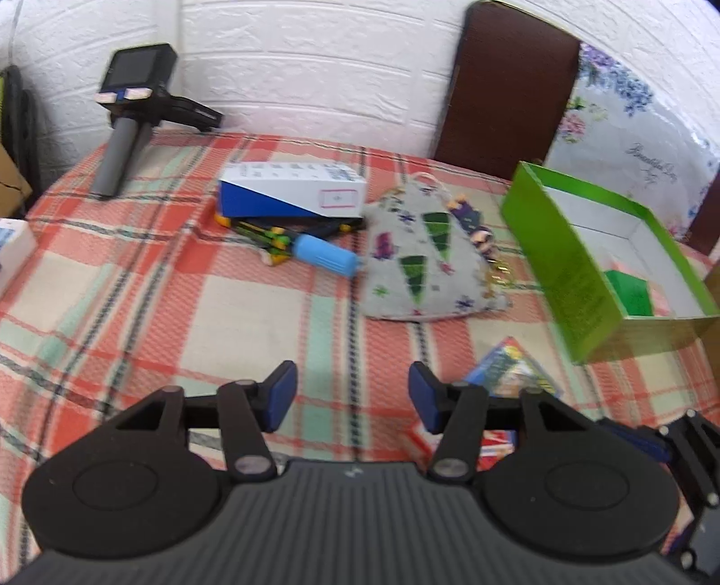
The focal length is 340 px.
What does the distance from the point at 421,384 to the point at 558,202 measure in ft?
1.156

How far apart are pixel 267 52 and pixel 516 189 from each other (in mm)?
346

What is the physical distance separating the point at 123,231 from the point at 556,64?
0.539m

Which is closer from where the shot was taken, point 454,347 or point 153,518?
point 153,518

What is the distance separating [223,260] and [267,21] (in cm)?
31.8

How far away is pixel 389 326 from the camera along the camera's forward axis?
231 mm

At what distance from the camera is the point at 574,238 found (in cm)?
23.4

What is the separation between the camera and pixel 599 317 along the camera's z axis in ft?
0.671

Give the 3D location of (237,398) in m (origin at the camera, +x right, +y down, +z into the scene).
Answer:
(-0.032, 0.030, 0.088)

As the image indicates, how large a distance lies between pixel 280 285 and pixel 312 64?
30.8 centimetres

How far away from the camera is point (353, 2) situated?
0.293 m

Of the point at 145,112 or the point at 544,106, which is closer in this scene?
the point at 145,112

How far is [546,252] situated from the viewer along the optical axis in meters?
0.275

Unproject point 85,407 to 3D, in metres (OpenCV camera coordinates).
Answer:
(-0.161, 0.070, 0.148)

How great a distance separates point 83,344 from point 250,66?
38.0cm

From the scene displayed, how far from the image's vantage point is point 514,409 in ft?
0.282

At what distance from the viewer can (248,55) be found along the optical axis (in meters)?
0.343

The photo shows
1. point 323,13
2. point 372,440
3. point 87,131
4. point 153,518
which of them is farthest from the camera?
point 87,131

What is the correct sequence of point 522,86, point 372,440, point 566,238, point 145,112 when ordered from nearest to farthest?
point 372,440
point 566,238
point 145,112
point 522,86

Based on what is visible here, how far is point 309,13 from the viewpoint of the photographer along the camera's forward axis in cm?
30.4

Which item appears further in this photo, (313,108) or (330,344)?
(313,108)

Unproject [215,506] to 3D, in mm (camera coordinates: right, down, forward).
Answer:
(-25, 39, 49)

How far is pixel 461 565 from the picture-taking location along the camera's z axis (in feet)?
0.120
